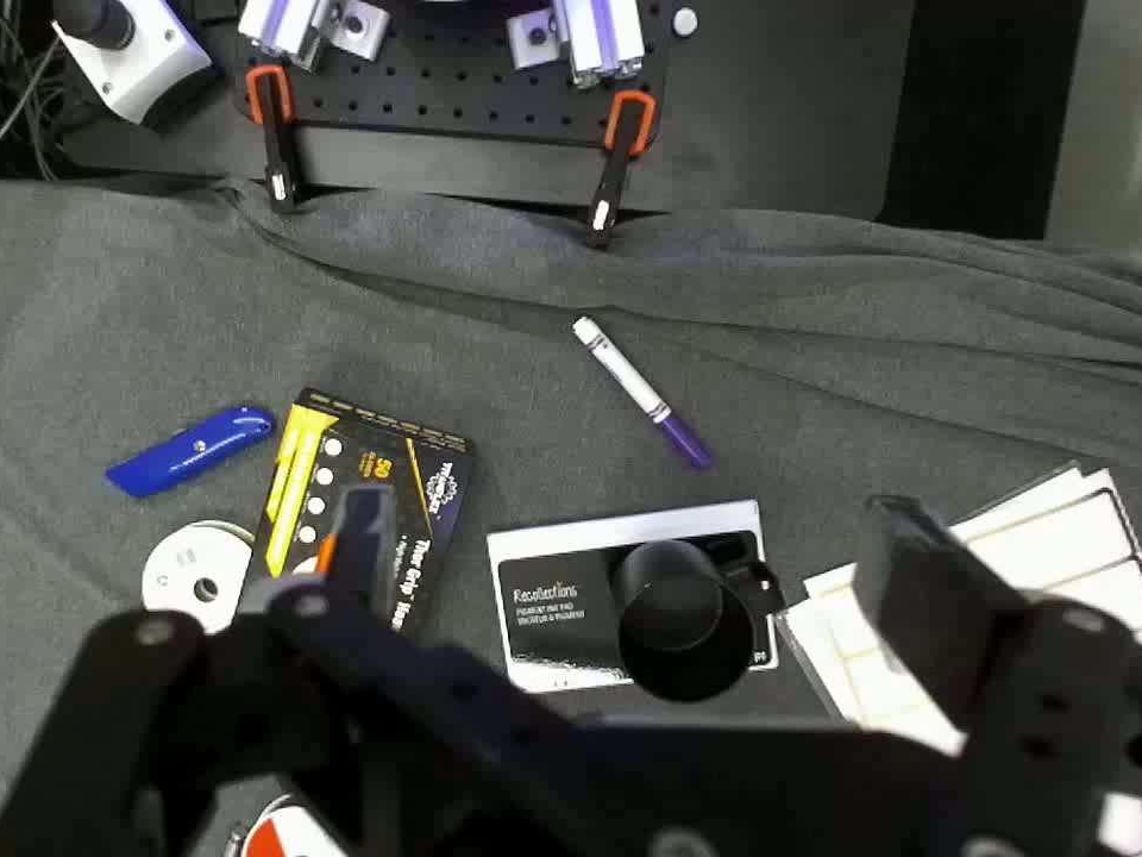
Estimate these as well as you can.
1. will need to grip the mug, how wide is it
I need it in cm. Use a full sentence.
The mug is approximately 9.2cm in width.
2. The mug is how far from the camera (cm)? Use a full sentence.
The distance between the lens and the mug is 60.3cm.
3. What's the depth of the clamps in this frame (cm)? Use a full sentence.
By my estimate, the clamps are 60.6cm from the camera.
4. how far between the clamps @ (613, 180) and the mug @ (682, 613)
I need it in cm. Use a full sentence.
Taking depth into account, the clamps and the mug are 30.4cm apart.
